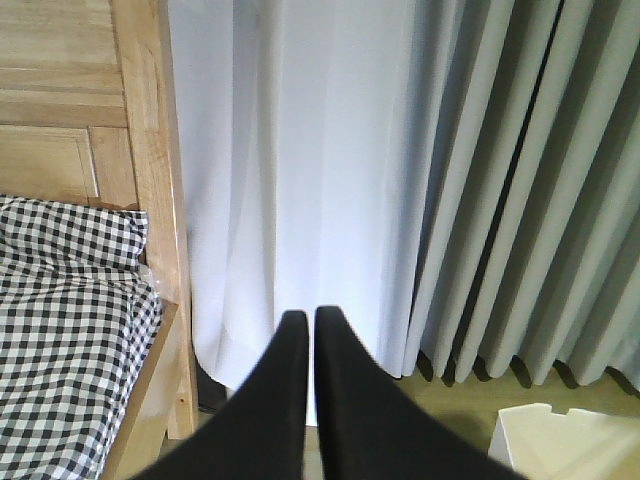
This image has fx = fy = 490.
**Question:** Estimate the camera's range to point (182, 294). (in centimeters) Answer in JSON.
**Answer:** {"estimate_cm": 94.3}

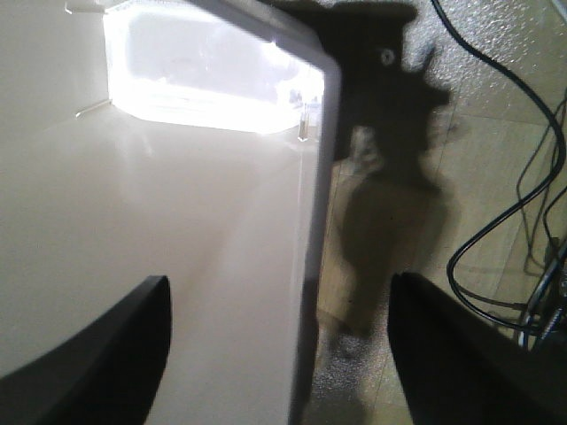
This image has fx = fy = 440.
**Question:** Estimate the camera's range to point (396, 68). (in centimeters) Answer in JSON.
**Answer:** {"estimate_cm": 58.8}

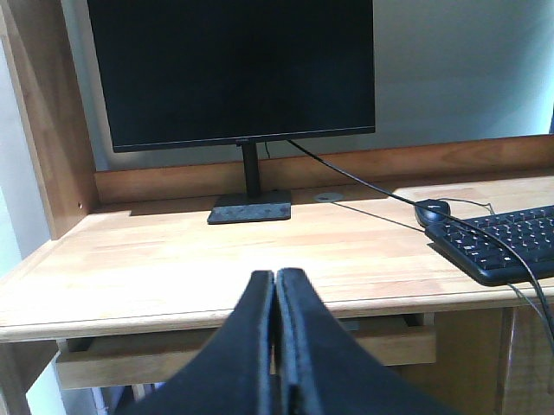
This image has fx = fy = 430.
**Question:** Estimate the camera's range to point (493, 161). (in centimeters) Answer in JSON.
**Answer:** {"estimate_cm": 104.6}

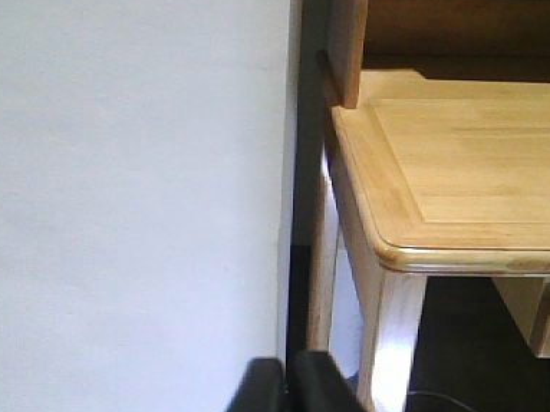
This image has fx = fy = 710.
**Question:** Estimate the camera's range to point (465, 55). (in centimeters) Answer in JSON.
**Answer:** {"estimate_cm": 98.6}

